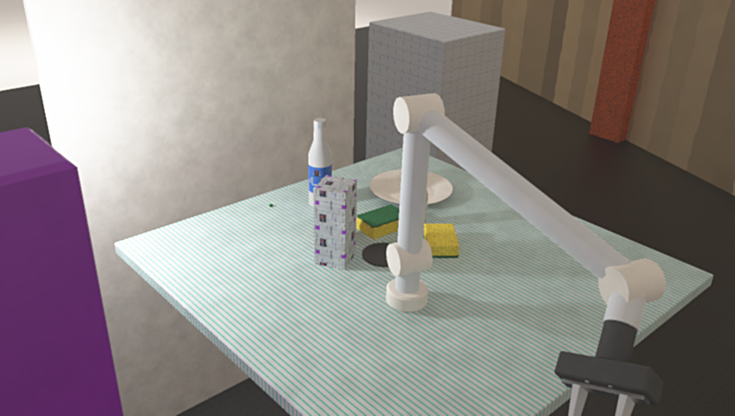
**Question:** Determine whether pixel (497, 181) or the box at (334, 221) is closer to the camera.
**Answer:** pixel (497, 181)

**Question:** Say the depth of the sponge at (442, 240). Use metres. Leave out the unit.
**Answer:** 1.58

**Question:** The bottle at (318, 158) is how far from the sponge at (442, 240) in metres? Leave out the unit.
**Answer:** 0.38

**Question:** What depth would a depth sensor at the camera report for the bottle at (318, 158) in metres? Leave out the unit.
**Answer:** 1.72

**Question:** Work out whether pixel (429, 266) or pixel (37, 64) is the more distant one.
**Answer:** pixel (37, 64)

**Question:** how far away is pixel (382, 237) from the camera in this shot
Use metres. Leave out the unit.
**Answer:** 1.66

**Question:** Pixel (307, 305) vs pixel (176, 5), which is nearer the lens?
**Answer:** pixel (307, 305)

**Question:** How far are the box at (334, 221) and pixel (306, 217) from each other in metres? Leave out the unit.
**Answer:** 0.28

